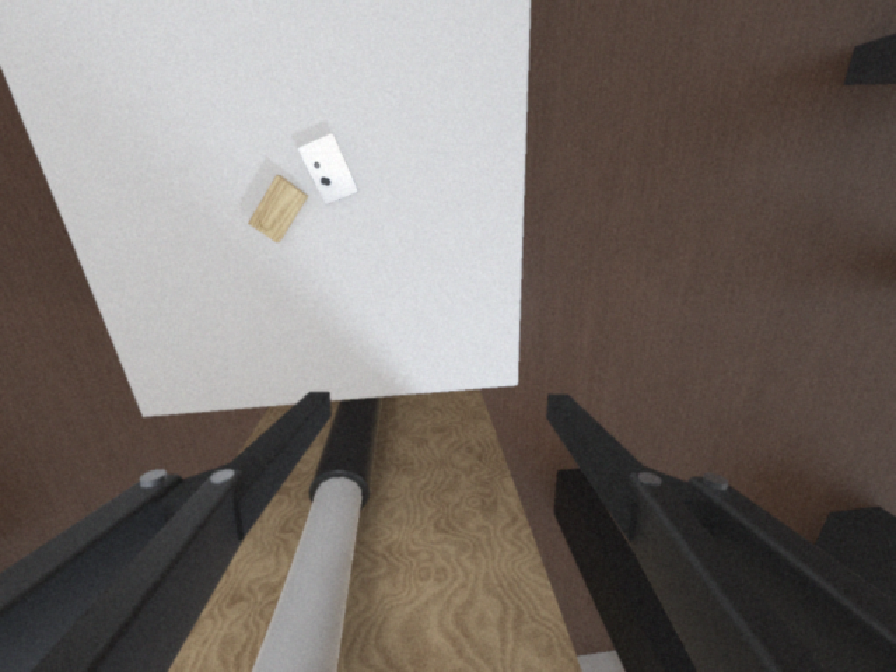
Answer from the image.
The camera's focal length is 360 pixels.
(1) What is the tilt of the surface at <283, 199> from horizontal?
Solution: 0 deg.
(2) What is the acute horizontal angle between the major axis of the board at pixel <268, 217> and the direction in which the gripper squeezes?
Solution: 53 deg.
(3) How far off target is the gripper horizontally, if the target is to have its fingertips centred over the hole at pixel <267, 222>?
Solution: 0.17m.
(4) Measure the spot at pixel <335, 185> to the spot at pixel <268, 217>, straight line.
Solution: 0.08m.
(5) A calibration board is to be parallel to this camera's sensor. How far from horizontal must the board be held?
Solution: 22 deg.
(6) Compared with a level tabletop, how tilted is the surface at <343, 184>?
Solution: 1 deg.
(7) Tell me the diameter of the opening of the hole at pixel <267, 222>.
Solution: 0.02m.
